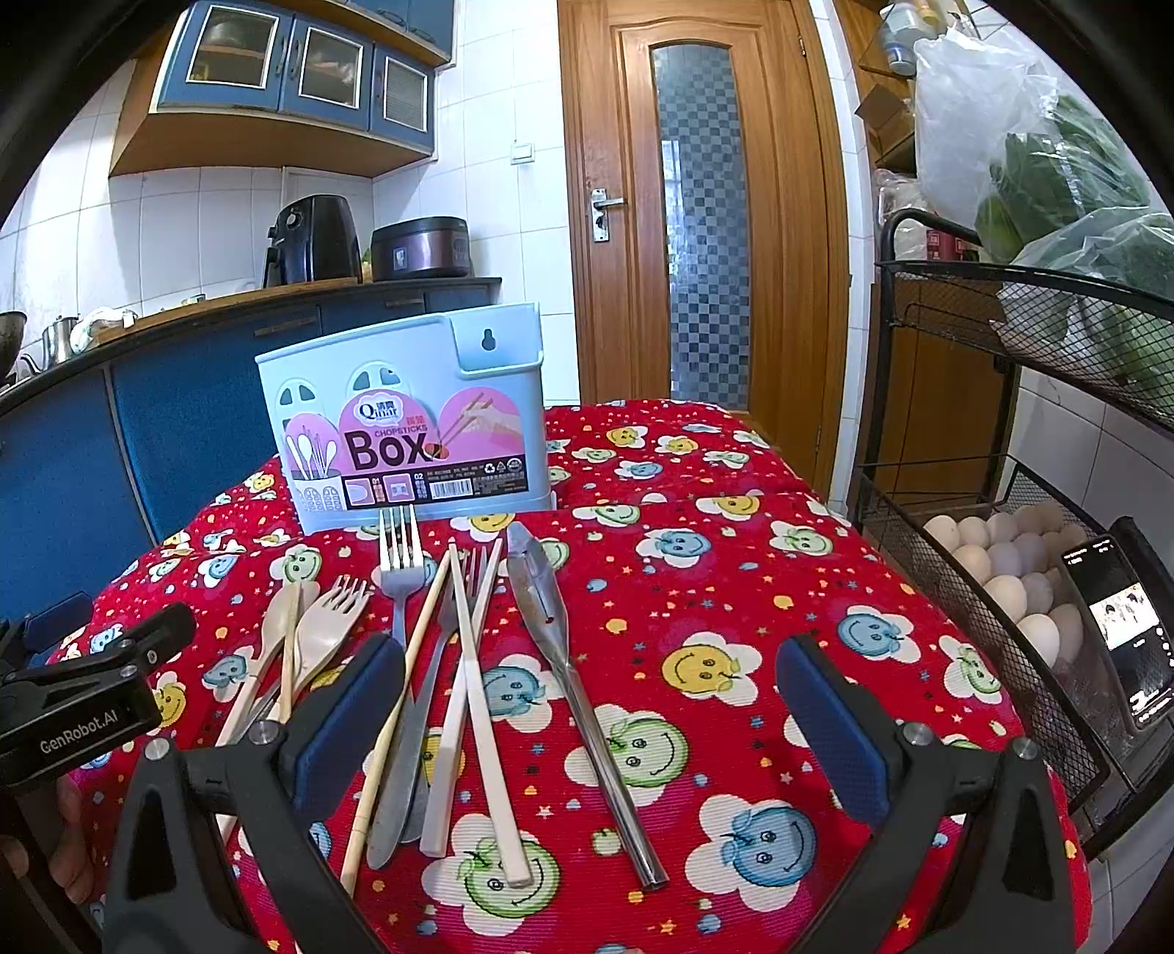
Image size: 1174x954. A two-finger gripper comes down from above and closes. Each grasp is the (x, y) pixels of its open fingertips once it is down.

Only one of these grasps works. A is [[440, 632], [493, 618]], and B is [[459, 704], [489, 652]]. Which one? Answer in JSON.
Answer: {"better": "A", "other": "slips"}

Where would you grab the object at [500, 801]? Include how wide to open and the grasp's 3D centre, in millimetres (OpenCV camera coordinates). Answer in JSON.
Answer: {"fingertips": [[440, 685], [510, 668]], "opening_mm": 28, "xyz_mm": [-43, 64, 160]}

